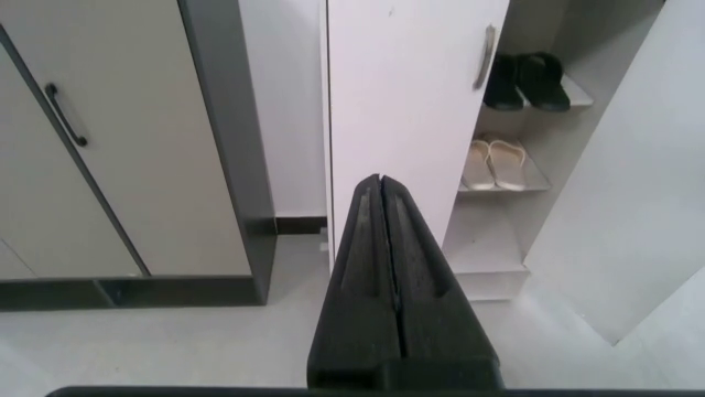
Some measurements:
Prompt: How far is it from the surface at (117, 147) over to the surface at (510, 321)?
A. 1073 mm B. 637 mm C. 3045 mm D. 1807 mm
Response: A

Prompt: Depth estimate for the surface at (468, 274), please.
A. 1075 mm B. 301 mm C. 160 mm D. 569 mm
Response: A

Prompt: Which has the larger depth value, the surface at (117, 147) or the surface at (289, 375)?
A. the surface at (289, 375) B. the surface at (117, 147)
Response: A

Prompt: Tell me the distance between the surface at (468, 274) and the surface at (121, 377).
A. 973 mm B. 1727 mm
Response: A

